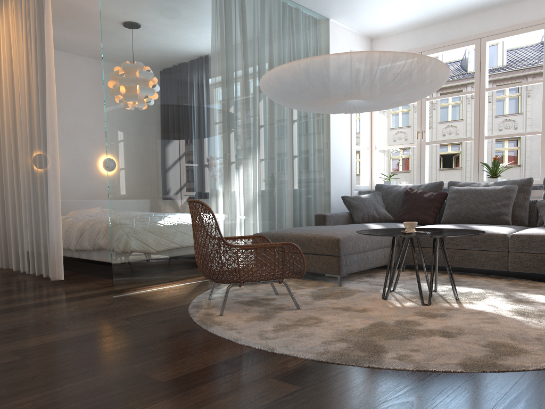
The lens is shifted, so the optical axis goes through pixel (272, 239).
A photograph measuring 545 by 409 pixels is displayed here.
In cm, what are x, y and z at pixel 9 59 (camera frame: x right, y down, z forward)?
(-248, -170, 444)

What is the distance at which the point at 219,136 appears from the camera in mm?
4250

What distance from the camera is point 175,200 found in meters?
3.92

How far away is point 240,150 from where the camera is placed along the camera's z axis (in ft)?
14.6

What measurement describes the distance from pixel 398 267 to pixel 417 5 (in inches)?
112

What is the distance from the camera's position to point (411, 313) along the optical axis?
2.82 m

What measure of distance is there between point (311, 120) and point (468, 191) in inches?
72.1

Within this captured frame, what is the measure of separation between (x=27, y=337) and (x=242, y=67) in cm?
307

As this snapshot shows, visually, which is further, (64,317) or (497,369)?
(64,317)

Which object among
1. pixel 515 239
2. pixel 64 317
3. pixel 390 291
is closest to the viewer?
pixel 64 317

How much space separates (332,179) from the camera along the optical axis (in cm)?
563

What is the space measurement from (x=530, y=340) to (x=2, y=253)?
4.86 metres

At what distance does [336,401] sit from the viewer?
163 centimetres

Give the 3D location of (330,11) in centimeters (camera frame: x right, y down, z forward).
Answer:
(64, -254, 523)

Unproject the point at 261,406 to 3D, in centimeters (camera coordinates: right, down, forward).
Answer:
(-4, 57, 160)

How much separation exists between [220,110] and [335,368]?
2.96 metres

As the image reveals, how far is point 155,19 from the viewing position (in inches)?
146

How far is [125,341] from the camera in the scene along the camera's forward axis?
2.40 metres

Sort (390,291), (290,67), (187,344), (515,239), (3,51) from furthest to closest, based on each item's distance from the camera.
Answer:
(3,51) > (515,239) > (390,291) > (290,67) > (187,344)

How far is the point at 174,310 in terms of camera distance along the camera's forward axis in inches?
120

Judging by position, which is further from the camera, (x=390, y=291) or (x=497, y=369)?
(x=390, y=291)

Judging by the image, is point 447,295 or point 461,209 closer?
point 447,295

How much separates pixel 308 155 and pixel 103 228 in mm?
2324
